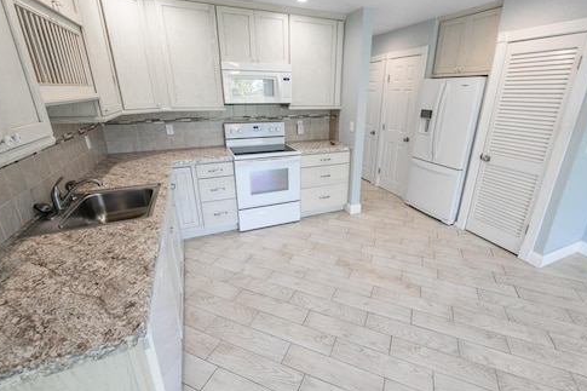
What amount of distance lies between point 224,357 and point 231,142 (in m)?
2.23

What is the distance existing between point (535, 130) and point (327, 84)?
2179mm

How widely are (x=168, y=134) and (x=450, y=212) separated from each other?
11.3 ft

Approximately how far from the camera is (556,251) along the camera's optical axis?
245 cm

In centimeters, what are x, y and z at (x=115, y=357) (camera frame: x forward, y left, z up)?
(86, 53, -48)

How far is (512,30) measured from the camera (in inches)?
90.9

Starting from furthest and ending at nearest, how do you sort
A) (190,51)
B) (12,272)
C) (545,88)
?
(190,51)
(545,88)
(12,272)

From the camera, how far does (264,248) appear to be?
286 cm

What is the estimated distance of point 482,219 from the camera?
2.89 metres

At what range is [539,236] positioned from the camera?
2.38 meters

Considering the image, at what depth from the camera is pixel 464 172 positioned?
9.69 feet

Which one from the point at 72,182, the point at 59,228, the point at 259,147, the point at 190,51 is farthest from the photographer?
the point at 259,147

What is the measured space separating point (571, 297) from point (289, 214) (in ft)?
8.80

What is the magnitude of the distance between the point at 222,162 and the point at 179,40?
49.7 inches

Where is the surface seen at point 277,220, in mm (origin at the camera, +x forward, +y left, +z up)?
(3280, 165, -295)

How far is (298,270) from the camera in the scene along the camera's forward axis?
2504mm

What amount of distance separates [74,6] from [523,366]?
11.6 ft

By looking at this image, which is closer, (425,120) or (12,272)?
(12,272)

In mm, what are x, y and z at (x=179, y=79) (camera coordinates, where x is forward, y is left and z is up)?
(2806, 1147, 1205)

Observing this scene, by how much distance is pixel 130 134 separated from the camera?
3.02 meters

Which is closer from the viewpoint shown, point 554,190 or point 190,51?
point 554,190

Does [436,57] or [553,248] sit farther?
[436,57]

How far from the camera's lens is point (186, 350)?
179 centimetres
